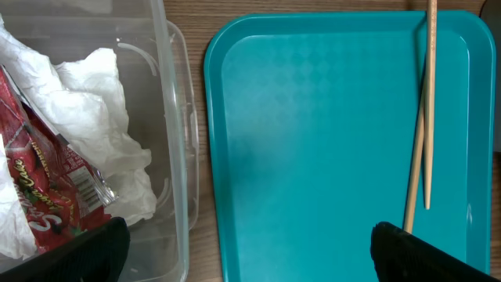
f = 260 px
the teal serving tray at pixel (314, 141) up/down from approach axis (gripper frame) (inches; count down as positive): 1.6
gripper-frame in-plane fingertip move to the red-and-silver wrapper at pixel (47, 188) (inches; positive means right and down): (-5.0, 0.9)
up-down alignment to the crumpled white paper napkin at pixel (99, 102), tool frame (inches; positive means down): -0.7
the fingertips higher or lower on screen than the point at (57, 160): lower
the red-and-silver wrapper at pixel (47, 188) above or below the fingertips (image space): above
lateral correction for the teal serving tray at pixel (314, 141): right
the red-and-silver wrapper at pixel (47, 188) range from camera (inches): 6.2
